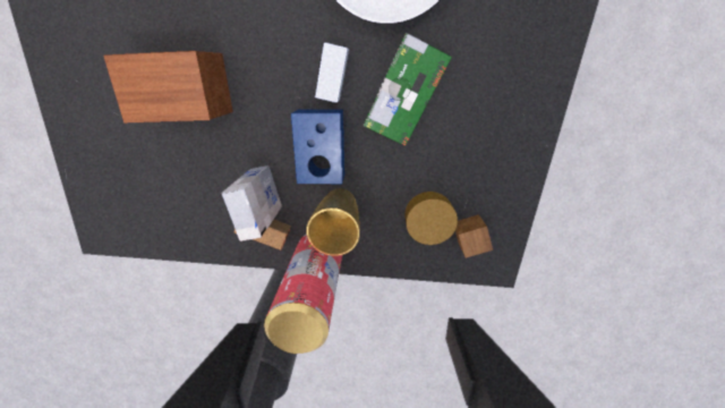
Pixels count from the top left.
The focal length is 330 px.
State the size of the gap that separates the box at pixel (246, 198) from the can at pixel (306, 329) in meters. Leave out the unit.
0.042
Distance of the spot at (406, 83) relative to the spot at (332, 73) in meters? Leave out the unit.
0.072
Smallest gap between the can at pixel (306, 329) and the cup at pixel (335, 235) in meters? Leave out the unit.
0.015
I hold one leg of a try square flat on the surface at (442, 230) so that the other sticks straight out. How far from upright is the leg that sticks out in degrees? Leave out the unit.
0
